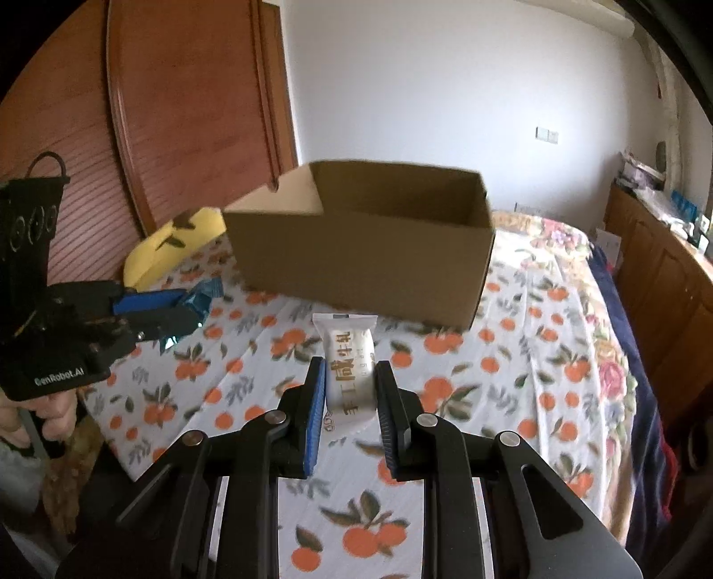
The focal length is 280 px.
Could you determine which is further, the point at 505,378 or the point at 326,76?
the point at 326,76

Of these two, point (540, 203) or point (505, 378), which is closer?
point (505, 378)

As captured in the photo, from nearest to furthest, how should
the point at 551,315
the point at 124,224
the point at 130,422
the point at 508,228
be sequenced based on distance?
the point at 130,422
the point at 551,315
the point at 124,224
the point at 508,228

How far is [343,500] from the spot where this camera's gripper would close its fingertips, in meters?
0.12

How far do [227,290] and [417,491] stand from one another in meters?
0.35

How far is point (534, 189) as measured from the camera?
1539mm

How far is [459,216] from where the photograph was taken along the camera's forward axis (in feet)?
1.38

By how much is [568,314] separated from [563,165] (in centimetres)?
183.8

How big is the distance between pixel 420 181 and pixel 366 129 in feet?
5.82

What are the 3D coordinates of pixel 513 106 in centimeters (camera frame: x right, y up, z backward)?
(109.2, 125.9, -125.6)

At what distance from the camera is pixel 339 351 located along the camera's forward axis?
11.8cm

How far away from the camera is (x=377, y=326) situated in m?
0.30

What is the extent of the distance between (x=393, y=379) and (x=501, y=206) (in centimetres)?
210.8

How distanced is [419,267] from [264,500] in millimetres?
235

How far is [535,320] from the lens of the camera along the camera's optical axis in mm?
284

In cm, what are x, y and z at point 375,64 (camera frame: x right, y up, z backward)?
(18.8, 165.5, -144.3)

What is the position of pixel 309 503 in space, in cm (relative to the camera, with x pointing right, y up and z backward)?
(-3.0, -15.7, -16.2)

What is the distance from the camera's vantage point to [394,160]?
1.89 meters

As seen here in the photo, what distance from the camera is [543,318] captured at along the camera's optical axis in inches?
11.21

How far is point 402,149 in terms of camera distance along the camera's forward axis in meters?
1.81

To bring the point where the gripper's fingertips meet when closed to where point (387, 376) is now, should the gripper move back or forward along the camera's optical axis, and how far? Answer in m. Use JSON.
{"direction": "back", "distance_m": 0.026}

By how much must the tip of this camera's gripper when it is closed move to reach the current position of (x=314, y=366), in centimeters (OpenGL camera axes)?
(-1.5, 0.7, 2.0)

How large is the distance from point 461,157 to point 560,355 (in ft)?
6.11

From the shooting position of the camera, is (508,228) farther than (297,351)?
Yes

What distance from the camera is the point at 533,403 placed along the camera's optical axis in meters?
0.20

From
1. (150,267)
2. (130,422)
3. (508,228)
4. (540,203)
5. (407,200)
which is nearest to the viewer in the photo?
(130,422)

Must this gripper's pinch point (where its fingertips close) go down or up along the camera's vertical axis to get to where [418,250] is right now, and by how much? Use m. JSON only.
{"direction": "up", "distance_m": 0.077}
